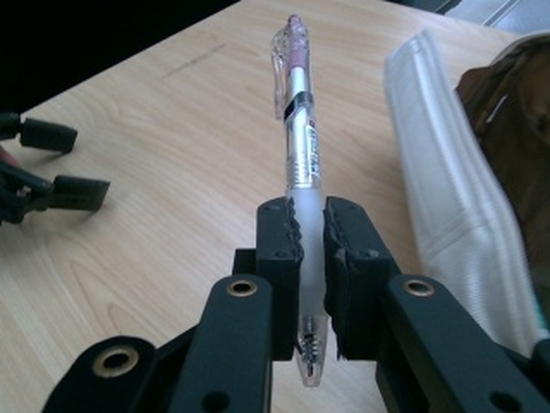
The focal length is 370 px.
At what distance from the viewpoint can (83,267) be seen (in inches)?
10.03

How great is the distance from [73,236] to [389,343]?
0.263 metres

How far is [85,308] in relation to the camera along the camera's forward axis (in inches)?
9.26

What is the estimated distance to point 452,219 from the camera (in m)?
0.134

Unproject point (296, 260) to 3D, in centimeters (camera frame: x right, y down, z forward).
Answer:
(0.4, 1.1, 7.5)

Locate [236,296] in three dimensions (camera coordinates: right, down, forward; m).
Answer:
(-0.007, 0.016, 0.066)

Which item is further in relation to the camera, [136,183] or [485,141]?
[136,183]

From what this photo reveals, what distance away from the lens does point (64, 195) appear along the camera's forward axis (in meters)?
0.251

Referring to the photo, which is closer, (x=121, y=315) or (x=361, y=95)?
(x=121, y=315)

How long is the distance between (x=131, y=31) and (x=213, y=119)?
334 mm

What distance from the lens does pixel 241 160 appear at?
309mm

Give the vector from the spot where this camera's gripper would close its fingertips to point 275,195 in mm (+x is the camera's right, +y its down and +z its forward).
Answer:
(-8, -15, 170)

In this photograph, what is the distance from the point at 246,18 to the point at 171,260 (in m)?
0.364

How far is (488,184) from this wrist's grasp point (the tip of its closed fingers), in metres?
0.069

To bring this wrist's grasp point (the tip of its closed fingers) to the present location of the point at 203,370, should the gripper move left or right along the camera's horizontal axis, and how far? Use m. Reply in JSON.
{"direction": "left", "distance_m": 0.019}

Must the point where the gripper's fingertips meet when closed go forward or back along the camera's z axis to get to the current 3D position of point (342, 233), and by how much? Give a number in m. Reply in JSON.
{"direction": "back", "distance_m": 0.029}

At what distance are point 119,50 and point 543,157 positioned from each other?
0.575 meters

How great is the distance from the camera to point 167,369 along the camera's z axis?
0.060m

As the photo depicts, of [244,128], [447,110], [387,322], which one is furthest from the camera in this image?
[244,128]

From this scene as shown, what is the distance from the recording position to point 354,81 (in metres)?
0.369

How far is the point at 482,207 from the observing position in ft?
0.413

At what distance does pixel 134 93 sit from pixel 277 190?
210 millimetres

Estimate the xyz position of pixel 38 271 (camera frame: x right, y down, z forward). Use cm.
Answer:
(-16.3, 4.5, 25.7)

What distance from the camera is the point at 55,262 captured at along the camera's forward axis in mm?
260

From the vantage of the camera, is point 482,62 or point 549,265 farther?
point 482,62

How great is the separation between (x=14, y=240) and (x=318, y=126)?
256 mm

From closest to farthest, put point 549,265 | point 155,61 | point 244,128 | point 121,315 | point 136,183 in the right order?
point 549,265 → point 121,315 → point 136,183 → point 244,128 → point 155,61
